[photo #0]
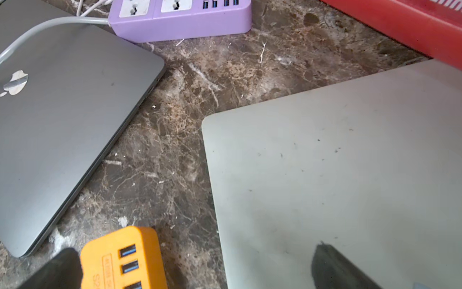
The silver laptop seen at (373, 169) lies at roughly 0.191 metres from the camera.
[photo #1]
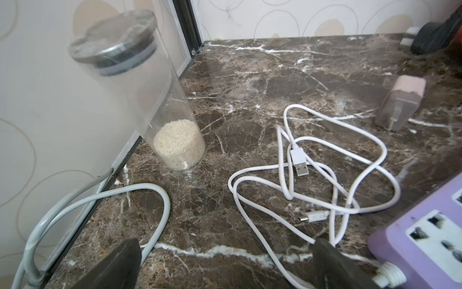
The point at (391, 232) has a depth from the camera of 0.135 metres.
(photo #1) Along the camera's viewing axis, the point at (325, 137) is 0.231 metres out.
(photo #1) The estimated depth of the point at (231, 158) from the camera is 0.236 metres.
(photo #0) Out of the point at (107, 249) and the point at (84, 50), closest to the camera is the point at (107, 249).
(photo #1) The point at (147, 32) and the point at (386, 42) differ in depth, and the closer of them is the point at (147, 32).
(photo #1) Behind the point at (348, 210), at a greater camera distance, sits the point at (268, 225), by 0.031 metres.
